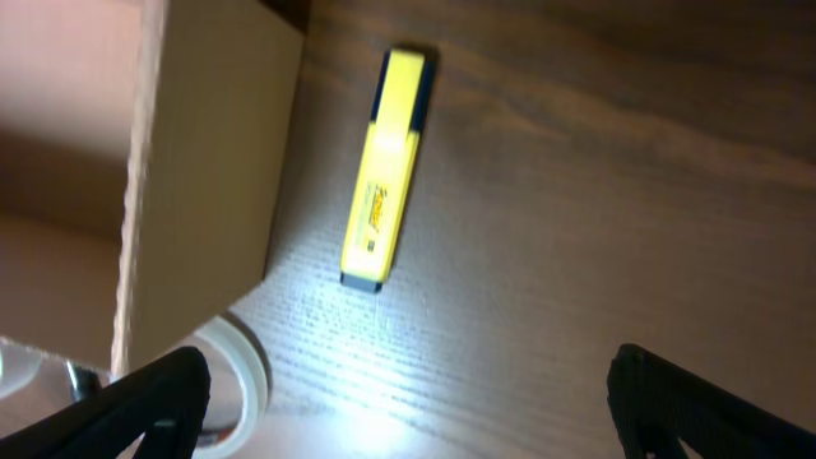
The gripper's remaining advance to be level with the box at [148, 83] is 4 cm.
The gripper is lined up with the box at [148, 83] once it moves 7 cm to the left and 6 cm up.
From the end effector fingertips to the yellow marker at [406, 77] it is 14 cm.
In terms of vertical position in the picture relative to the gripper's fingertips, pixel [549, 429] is further down.
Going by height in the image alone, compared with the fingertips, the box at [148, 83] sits higher.
